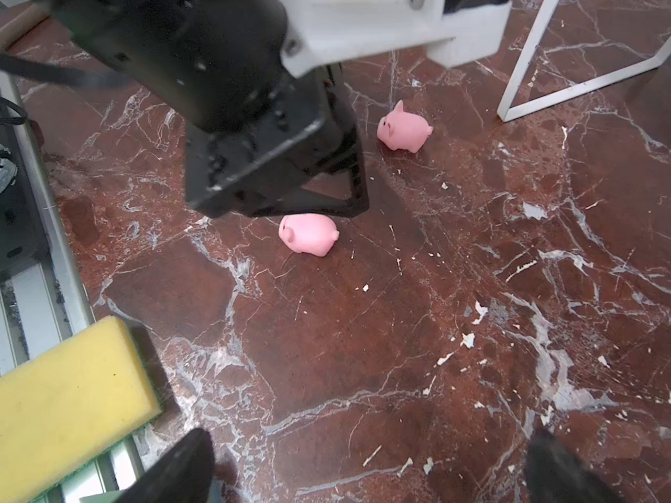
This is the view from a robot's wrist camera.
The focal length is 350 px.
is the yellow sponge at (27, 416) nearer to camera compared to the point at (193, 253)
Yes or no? yes
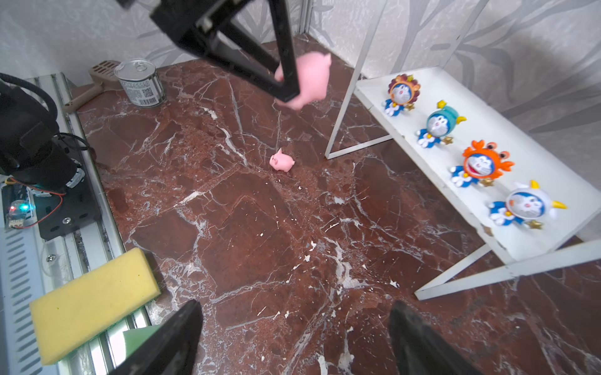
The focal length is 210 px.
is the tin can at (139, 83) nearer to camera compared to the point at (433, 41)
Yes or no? yes
